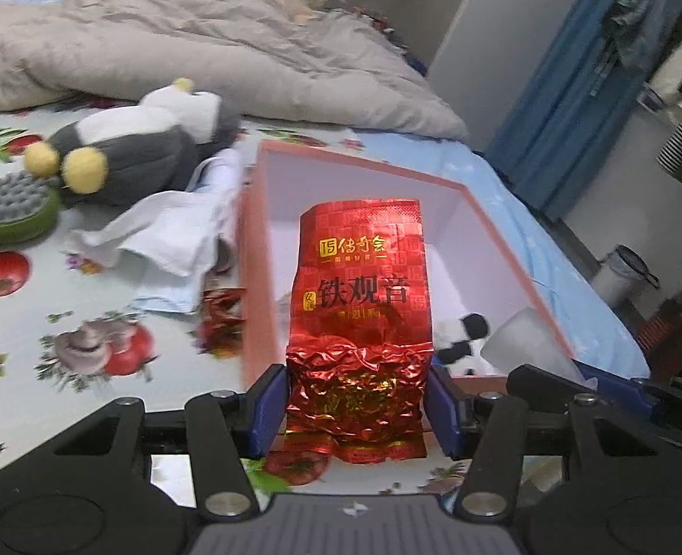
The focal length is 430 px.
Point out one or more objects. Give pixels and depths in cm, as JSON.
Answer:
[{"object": "red tea packet", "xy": [362, 281], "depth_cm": 15.9}, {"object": "bed", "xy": [10, 316], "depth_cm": 34.5}]

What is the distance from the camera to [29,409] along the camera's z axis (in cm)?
29.5

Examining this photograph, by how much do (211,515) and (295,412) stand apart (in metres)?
0.09

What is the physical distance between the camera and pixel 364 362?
14.7 centimetres

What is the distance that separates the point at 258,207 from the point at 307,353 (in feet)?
1.04

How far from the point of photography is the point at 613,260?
1.89 metres

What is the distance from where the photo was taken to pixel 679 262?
172.6 cm

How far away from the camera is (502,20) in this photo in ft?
5.95

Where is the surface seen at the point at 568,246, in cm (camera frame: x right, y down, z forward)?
(129.7, -17.3, 224.1)

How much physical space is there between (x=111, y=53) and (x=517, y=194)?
7.577ft

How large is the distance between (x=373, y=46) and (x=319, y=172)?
870 millimetres

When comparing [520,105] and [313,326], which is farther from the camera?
[520,105]

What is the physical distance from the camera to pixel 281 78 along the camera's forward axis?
0.77 m

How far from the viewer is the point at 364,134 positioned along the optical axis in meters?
0.91

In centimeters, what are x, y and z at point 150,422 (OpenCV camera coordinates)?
(-4.4, 3.3, 8.9)

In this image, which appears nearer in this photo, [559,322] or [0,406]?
[0,406]

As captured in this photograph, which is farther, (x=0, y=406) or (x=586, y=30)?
(x=586, y=30)

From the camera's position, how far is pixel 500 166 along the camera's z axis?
8.323 ft
